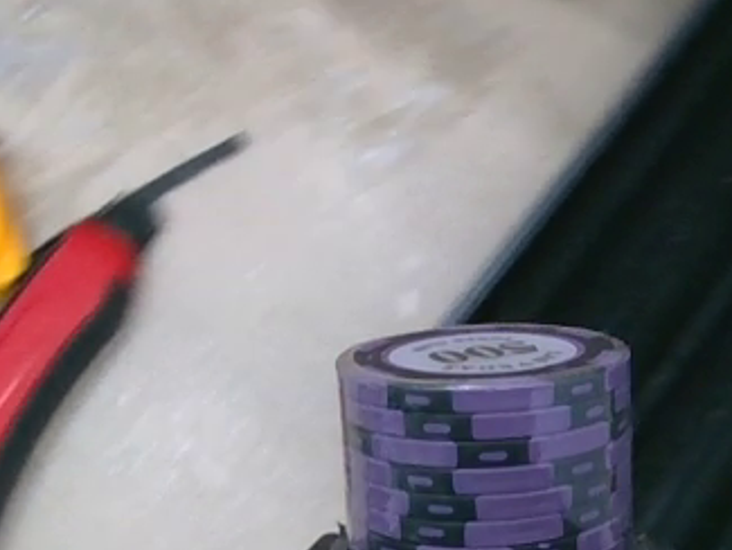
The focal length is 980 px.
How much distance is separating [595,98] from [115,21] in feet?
0.60

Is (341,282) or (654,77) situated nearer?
(654,77)

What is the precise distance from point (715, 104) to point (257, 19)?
17.3 centimetres

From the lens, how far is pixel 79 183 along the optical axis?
1.205ft

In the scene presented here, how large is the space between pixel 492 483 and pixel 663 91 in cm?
22.7

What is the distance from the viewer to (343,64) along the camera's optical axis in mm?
370

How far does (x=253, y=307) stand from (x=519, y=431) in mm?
244

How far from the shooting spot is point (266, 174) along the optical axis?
1.181 ft

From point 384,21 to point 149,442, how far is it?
0.572 feet

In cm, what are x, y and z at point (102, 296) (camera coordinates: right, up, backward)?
(-8.4, -0.7, -33.5)

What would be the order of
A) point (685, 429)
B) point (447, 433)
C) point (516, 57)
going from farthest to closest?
1. point (516, 57)
2. point (685, 429)
3. point (447, 433)

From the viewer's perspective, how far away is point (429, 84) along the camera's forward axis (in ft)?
1.20

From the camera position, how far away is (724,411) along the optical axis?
29.9 cm

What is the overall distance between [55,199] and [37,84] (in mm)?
47

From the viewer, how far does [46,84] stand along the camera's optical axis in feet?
1.25

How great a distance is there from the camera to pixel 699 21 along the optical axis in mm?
306

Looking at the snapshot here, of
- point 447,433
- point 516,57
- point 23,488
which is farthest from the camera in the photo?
point 516,57

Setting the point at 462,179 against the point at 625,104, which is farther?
the point at 462,179

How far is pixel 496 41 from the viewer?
0.37 metres

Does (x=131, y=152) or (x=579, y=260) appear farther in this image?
(x=131, y=152)

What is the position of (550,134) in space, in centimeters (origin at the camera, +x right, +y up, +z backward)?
(6.8, 5.1, -35.2)

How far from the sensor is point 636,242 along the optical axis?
31.9 cm

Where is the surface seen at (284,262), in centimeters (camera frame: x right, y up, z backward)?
(-2.7, 0.4, -34.9)
